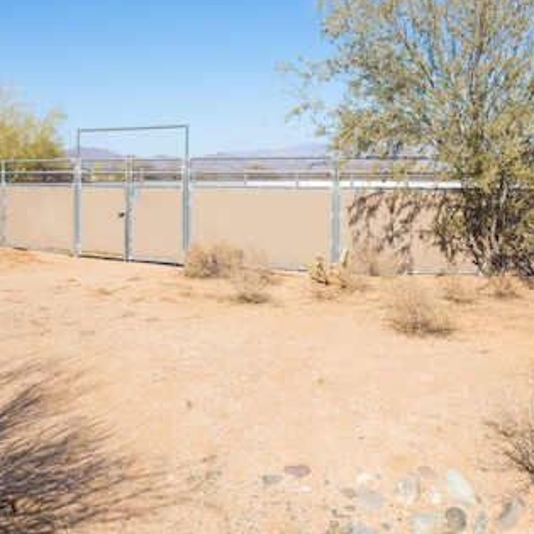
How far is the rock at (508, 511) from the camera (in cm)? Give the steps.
Edge pixels: (519, 496), (503, 530)
Actual span ≈ 22.5 cm
Span in pixels = √((519 − 503)² + (530 − 496)²) = 38 px
Focal length ≈ 590 px
Depth = focal length × actual span / span in pixels = 590 × 22.5 / 38 = 349.3 cm
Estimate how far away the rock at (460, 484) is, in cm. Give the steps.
Edge pixels: (449, 468), (466, 506)
Actual span ≈ 26.7 cm
Span in pixels = √((466 − 449)² + (506 − 468)²) = 42 px
Depth = focal length × actual span / span in pixels = 590 × 26.7 / 42 = 375.1 cm
